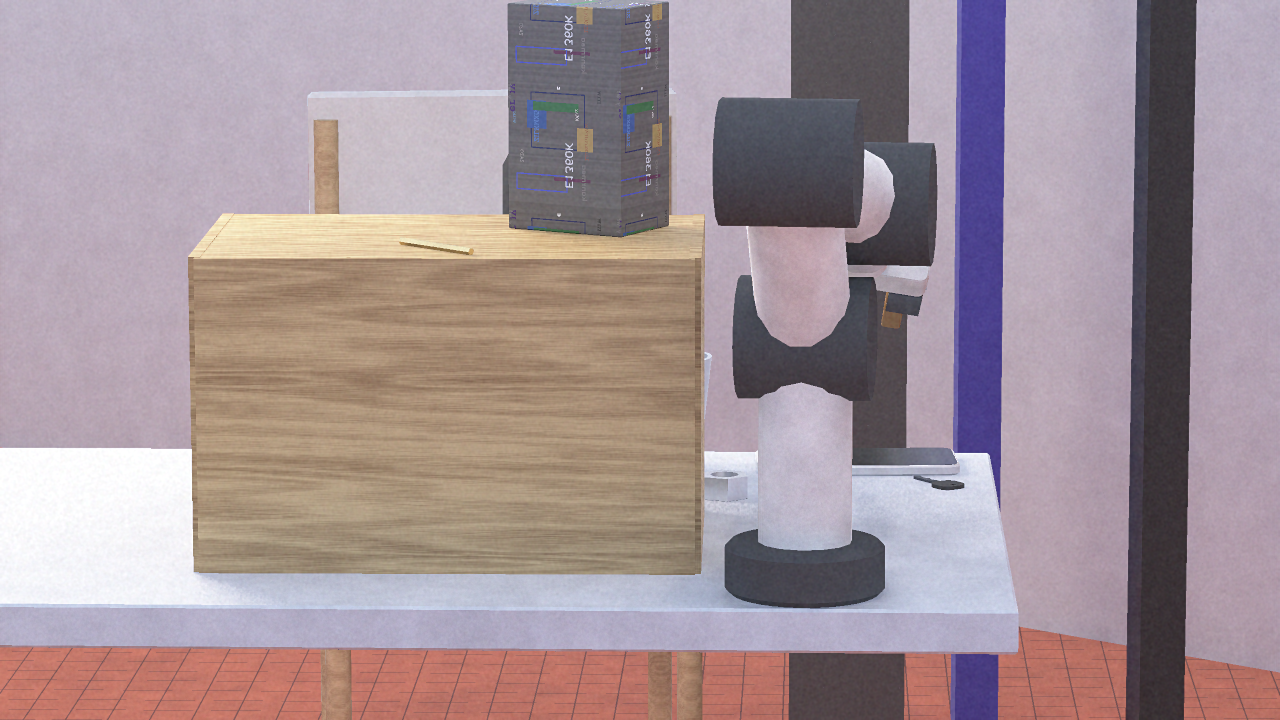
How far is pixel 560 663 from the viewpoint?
632.0cm

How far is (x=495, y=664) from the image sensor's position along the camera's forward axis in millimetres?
6315

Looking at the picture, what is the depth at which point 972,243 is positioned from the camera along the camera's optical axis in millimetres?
5719

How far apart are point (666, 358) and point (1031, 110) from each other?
10.613 ft

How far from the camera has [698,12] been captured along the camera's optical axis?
22.178 feet

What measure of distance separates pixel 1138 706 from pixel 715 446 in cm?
158.7

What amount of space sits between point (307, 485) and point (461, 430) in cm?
11.2

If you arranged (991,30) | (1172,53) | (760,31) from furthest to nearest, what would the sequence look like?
(760,31)
(991,30)
(1172,53)

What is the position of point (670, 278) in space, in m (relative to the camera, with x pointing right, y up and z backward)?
(0.021, 0.055, -3.219)

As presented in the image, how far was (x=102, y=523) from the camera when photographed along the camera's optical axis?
342.8 cm

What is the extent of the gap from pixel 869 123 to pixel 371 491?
151.1cm

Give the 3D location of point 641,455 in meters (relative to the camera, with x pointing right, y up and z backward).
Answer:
(0.001, -0.065, -3.240)

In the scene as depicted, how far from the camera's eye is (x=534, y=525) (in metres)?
3.250

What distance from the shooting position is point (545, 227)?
10.983 ft

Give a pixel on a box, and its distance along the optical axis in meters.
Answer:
(588, 116), 3.316 meters

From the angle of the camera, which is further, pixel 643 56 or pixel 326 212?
pixel 326 212

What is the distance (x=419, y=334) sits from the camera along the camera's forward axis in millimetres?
3229

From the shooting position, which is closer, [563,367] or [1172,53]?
[563,367]
